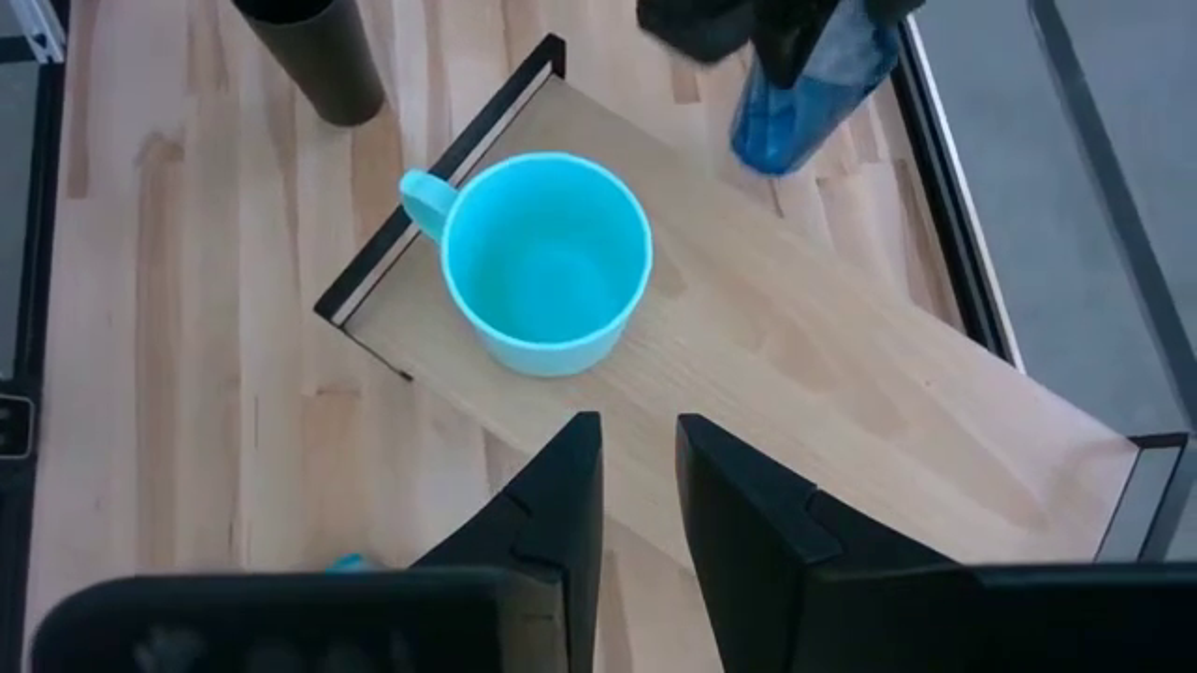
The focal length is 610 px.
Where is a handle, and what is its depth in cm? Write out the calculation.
Position in the image: (425, 193)
Endpoints: (399, 191), (448, 215)
Size in pixels = √((448 - 399)² + (215 - 191)²) = 55 px
Physical size ≈ 2.5 cm
Distance from the camera = focal length · physical size / size in pixels = 610 · 2.5 / 55 = 27.7 cm
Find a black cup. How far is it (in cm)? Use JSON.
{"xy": [309, 30], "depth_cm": 40.2}
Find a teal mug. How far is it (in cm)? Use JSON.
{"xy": [543, 234], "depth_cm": 31.4}
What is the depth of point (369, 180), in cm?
50.8
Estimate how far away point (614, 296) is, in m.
0.308
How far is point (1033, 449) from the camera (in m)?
0.334
